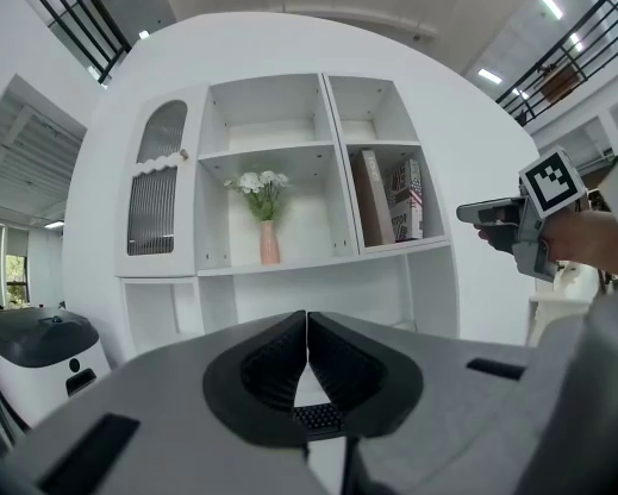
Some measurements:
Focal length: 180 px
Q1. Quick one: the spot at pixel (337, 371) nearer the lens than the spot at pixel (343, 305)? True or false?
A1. true

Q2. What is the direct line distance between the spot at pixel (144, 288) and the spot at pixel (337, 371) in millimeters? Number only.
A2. 894

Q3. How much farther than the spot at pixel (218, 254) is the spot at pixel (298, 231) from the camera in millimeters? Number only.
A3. 122

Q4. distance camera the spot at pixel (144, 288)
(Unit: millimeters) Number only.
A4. 605

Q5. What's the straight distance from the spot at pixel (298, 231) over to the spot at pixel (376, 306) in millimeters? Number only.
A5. 417

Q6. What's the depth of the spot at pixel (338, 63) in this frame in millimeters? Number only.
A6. 717

